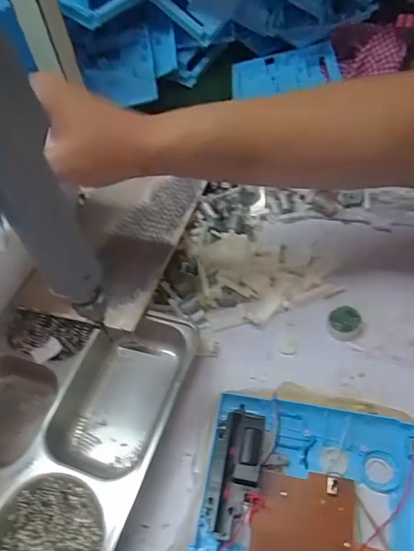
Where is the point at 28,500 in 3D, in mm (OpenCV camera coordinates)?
(-153, 194, 344)

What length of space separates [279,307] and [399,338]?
0.404 feet

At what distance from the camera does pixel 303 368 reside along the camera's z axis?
42.9cm

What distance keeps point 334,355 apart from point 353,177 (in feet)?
0.577

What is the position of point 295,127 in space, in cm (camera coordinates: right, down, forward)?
(6.4, -10.6, 33.3)

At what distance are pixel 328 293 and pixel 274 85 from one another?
0.419 metres

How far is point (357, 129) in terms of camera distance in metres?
0.334

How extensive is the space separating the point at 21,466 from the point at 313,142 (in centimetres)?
36.2

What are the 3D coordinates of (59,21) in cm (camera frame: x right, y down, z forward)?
(-17.0, -28.6, 51.6)

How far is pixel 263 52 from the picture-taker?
0.781 meters

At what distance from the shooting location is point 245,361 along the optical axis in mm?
439

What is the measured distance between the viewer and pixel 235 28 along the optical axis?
76.8 centimetres

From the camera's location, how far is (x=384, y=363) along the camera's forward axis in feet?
1.385

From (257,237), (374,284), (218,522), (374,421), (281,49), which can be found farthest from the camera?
(281,49)

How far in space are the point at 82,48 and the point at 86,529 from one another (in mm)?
680

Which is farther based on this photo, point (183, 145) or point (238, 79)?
point (238, 79)

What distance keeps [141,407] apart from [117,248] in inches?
7.10

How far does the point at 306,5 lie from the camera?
30.74 inches

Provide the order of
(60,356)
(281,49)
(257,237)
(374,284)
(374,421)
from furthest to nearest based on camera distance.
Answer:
(281,49) > (257,237) > (374,284) > (60,356) > (374,421)

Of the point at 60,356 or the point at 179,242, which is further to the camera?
the point at 179,242

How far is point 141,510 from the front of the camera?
1.185 ft

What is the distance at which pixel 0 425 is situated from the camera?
421 mm

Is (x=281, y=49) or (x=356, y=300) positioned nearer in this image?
(x=356, y=300)
